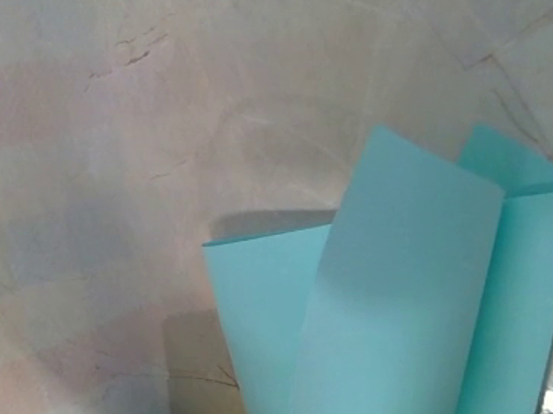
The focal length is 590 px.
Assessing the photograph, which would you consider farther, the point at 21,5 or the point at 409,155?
the point at 21,5

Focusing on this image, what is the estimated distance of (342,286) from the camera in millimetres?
89

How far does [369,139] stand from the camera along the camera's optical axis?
95 millimetres

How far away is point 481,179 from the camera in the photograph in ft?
0.273

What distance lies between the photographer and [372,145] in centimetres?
9.3

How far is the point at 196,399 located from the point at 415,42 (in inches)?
4.24

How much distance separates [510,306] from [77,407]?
18.2 cm

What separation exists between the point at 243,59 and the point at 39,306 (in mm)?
150

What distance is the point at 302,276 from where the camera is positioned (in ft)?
0.370

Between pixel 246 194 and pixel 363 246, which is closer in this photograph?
pixel 363 246

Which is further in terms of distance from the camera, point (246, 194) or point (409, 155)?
point (246, 194)

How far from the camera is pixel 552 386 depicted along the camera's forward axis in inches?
3.40

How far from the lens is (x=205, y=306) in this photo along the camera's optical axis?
0.141m

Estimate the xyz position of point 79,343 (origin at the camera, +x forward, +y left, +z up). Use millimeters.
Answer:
(200, 70, -48)

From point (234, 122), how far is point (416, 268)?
0.051 metres

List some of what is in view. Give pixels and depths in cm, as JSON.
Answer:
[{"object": "upright paper", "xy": [403, 393], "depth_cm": 8.8}]

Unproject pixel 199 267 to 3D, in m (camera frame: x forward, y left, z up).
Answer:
(0.139, 0.018, -0.014)

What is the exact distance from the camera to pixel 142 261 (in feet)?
0.513
